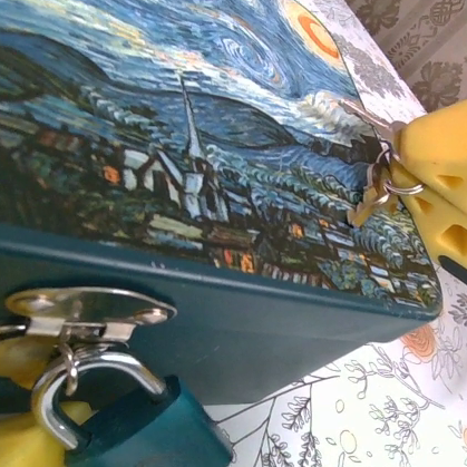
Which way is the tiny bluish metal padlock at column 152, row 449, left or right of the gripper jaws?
Left
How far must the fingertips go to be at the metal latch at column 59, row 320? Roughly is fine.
5 centimeters
